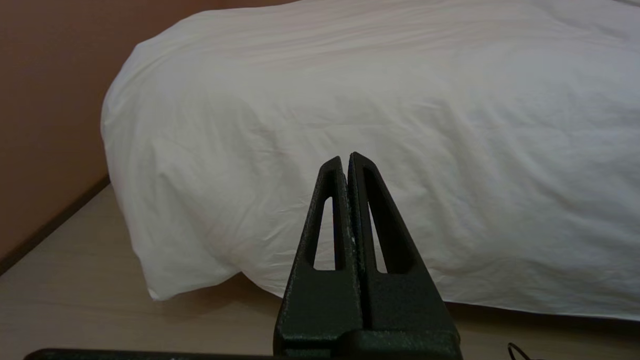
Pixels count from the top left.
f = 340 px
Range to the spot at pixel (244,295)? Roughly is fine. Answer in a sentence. The spot at pixel (244,295) sits about 932 millimeters away.
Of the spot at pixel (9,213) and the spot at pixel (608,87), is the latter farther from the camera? No
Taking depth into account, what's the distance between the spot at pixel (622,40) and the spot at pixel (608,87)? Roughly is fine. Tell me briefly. Looks like 209 millimeters.
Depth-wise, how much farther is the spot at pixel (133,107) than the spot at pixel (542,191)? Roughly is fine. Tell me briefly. Close to 158 millimeters.
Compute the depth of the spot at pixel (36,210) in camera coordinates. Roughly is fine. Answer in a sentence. Its depth is about 1210 millimeters.
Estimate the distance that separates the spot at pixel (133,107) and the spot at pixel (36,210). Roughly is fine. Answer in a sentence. They're about 865 millimeters apart.
